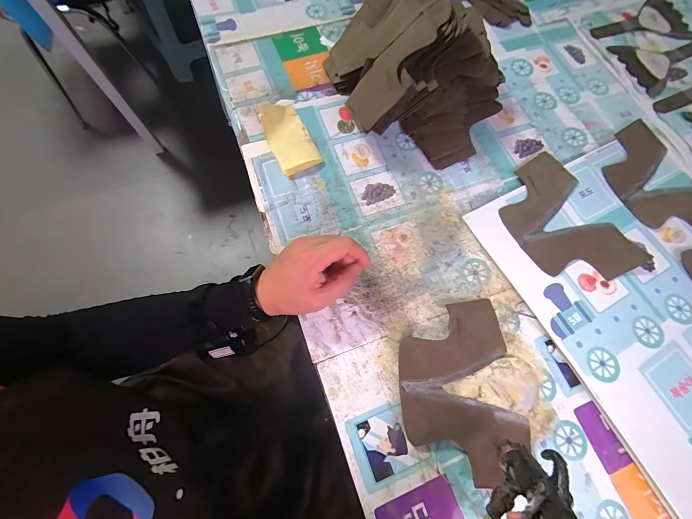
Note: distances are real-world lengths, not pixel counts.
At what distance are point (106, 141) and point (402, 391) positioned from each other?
182.2 cm

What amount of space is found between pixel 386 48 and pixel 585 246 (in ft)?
1.310

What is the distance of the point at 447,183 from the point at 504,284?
0.168 meters

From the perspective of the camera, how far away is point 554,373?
1.236 feet

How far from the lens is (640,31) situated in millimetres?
603

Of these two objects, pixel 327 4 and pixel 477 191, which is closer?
pixel 477 191

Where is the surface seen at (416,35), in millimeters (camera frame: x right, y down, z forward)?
(94, -299, 410)

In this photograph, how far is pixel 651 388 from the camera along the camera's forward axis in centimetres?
36.3

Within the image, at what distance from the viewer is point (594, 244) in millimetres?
425

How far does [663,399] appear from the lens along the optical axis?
1.183 feet

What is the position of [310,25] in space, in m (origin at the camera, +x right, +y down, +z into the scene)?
(-0.070, -0.459, 0.603)

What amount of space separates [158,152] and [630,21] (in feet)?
5.613

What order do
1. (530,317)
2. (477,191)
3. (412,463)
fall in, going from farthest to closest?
(477,191) > (530,317) > (412,463)

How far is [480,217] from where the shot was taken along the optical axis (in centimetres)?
43.4

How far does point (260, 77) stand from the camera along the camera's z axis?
53.7 cm

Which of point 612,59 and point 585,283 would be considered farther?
point 612,59

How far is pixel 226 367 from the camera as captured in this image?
0.520m

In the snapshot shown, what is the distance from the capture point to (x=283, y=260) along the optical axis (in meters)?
0.348

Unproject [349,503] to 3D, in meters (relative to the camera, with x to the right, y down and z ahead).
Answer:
(0.005, 0.391, 0.493)

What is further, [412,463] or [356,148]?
[356,148]

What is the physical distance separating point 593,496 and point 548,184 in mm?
390

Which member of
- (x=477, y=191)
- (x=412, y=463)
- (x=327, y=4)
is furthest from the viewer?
(x=327, y=4)

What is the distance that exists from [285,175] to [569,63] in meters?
0.570
